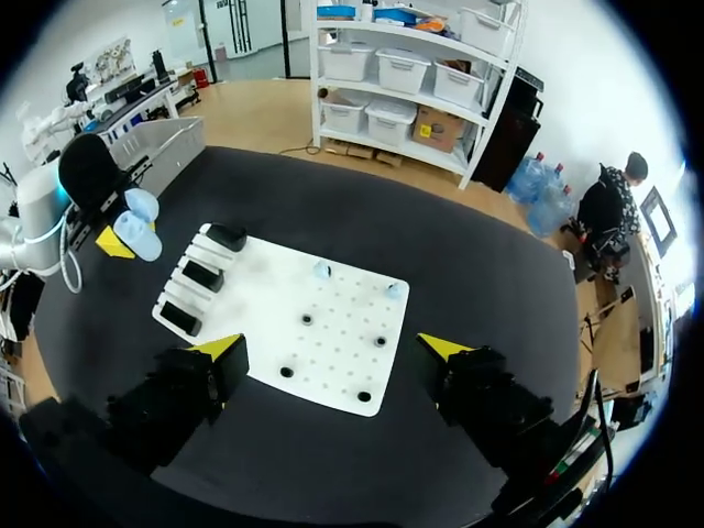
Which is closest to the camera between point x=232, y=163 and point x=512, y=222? point x=232, y=163
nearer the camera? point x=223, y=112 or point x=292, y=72 point x=223, y=112
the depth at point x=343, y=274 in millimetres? about 271 millimeters
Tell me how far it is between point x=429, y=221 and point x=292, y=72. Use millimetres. about 3689 millimeters
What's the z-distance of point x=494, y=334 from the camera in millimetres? about 239 millimeters
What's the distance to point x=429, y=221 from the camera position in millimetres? about 329 millimeters
